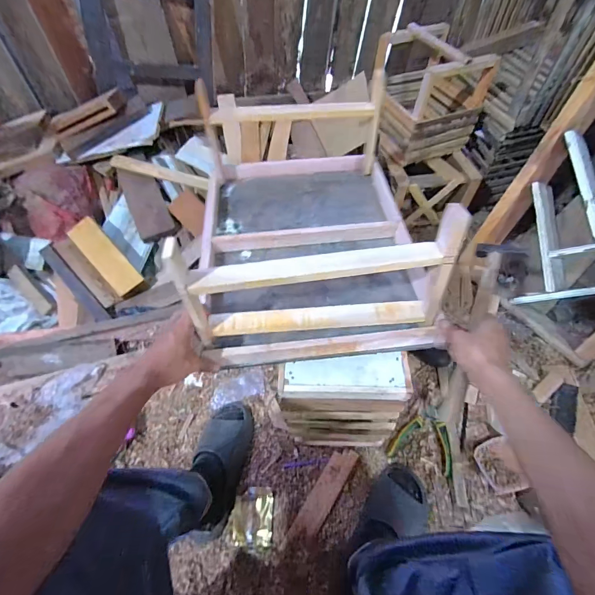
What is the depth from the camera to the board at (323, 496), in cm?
70.1
